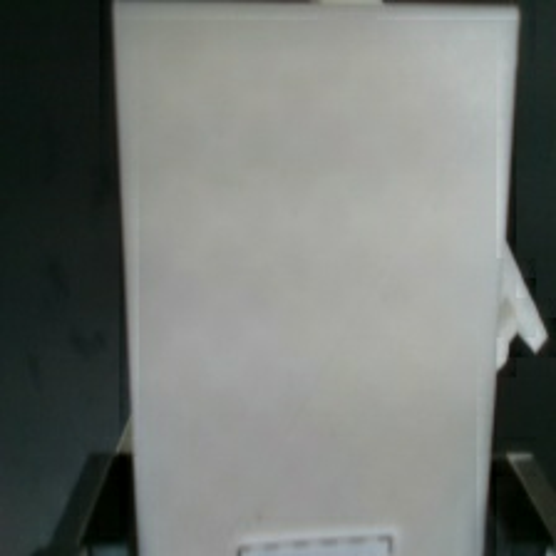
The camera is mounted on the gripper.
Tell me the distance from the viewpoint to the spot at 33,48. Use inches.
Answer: 8.4 inches
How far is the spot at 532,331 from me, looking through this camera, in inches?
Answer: 9.4 inches
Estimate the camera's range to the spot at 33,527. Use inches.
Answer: 10.1 inches
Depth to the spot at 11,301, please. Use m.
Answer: 0.235 metres
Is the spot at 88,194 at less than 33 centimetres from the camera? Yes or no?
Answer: Yes
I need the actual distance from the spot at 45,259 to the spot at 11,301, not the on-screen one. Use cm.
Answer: 2.7 centimetres
